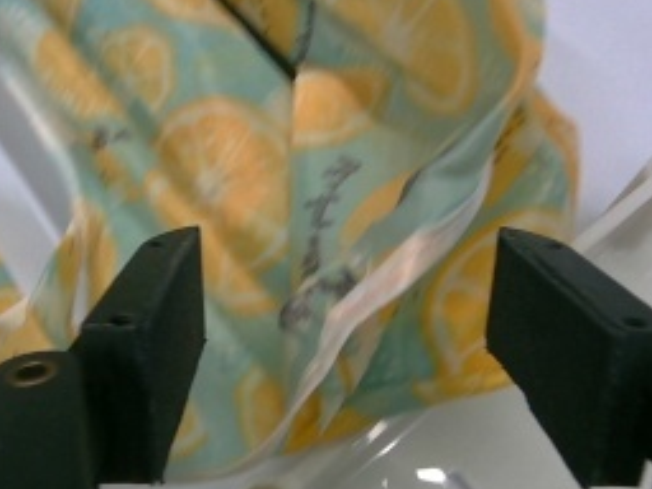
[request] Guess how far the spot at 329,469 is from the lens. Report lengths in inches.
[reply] about 6.3 inches
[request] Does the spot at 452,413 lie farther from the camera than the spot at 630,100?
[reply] no
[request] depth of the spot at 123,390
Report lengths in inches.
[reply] about 2.7 inches
